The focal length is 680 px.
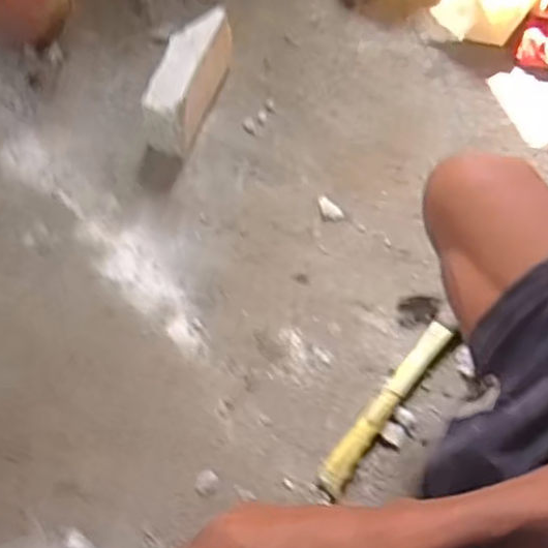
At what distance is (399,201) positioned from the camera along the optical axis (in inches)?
35.17

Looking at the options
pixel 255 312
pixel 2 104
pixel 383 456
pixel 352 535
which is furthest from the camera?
pixel 2 104

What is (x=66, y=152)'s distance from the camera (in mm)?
906

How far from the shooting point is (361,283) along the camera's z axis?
84.4 centimetres

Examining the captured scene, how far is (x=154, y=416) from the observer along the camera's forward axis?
0.764 metres

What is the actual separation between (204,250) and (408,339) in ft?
0.898

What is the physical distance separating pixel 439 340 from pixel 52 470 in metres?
0.461

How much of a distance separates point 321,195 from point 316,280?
0.124 m

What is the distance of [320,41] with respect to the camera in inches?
40.73

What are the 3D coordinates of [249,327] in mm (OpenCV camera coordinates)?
(-29, 64, 806)

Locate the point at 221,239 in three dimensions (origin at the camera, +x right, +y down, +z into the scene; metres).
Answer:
(-0.067, -0.044, 0.863)

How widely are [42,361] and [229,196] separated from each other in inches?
12.35

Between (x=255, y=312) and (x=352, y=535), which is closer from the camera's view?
(x=352, y=535)

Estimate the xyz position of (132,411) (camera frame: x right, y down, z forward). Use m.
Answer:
(-0.162, 0.157, 0.766)

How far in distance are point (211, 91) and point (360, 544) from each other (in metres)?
0.740

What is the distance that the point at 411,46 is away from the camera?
102.8cm

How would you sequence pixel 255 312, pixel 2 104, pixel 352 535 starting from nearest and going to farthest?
pixel 352 535
pixel 255 312
pixel 2 104

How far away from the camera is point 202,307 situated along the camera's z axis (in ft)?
2.676

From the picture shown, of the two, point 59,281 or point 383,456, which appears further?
point 59,281

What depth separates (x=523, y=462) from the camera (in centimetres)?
48.7

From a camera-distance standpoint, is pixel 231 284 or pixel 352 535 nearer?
pixel 352 535

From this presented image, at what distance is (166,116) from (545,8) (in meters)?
0.573

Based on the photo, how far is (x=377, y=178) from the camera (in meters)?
0.919
